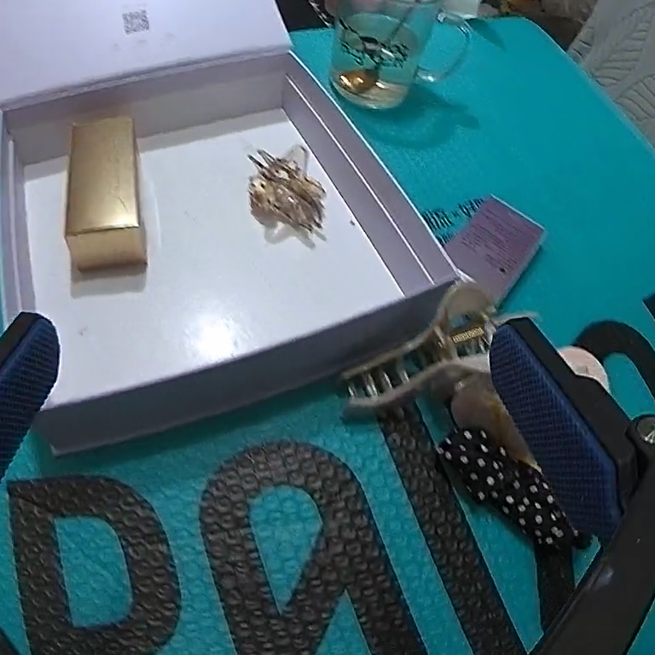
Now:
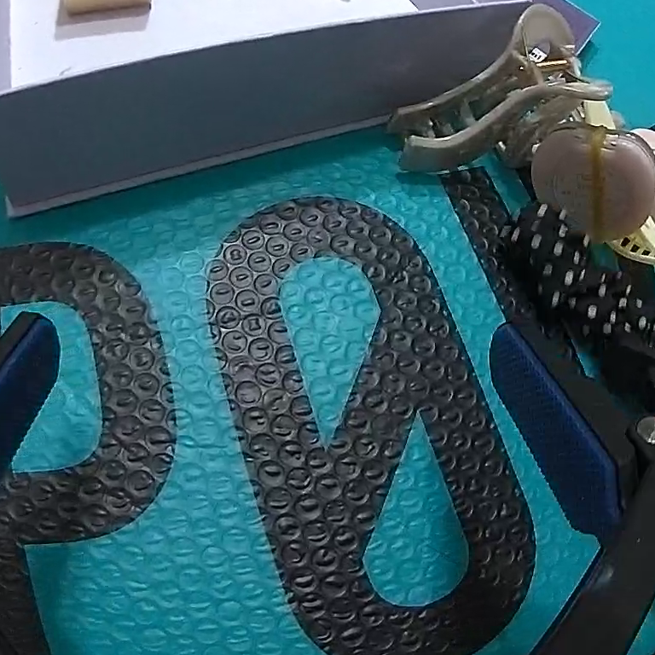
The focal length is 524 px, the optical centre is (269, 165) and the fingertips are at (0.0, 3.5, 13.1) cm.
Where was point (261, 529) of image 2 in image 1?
out of view
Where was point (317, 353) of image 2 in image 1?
[275, 553]
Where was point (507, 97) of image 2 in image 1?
[426, 369]
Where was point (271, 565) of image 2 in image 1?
out of view
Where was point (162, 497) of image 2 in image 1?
[172, 641]
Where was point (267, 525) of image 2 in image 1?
out of view
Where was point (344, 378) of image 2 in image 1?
[293, 569]
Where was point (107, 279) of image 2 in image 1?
[129, 503]
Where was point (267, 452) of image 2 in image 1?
[241, 615]
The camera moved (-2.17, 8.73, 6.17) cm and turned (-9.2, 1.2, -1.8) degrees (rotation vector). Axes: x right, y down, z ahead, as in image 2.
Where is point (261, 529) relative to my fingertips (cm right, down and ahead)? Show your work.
Same point in image 1: out of view, so can't triangulate
Depth ≈ 12.4 cm
Right of the camera ≈ -0.2 cm
Down from the camera ≈ 10.4 cm
From the fingertips = (right, down, depth) - fingertips = (-0.2, 10.4, 12.4) - (0.0, 3.5, 13.1) = (-0.2, 6.9, -0.7) cm
If I closed now, would that point be between the fingertips? no
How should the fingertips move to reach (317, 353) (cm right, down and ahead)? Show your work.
Same point in image 1: (275, 553)
Lens distortion: too large to triangulate
Depth ≈ 16.0 cm
Right of the camera ≈ 1.6 cm
Down from the camera ≈ 6.0 cm
From the fingertips = (right, down, depth) - fingertips = (1.6, 6.0, 16.0) - (0.0, 3.5, 13.1) = (1.6, 2.5, 2.9) cm
If I closed now, would that point be between the fingertips? no
